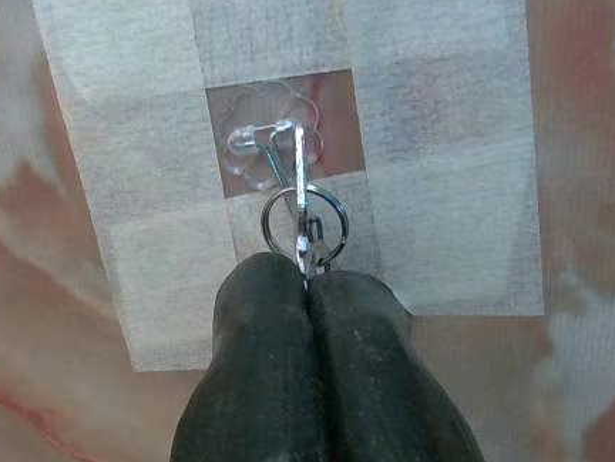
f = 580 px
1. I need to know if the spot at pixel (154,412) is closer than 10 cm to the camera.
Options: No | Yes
No
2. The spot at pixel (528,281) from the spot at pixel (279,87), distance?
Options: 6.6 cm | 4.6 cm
6.6 cm
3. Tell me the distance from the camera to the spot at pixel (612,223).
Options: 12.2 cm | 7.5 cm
12.2 cm
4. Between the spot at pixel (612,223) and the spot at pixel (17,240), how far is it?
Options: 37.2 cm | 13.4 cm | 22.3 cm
13.4 cm
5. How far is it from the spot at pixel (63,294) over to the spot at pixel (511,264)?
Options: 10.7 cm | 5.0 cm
10.7 cm
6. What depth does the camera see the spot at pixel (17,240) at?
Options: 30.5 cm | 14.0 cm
14.0 cm
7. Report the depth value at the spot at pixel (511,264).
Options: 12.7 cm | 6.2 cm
12.7 cm
